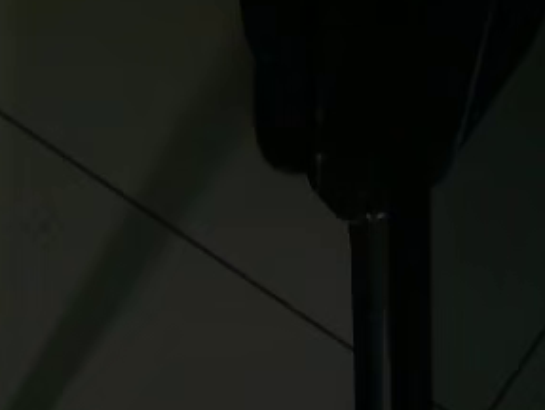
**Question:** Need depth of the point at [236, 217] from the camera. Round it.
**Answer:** 27 inches

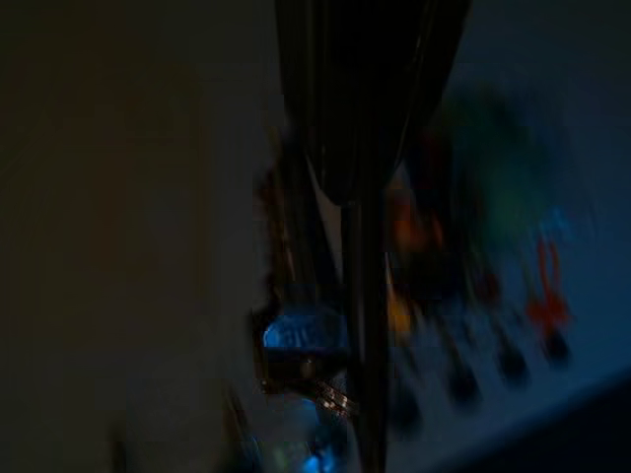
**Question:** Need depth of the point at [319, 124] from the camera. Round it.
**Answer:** 3 inches

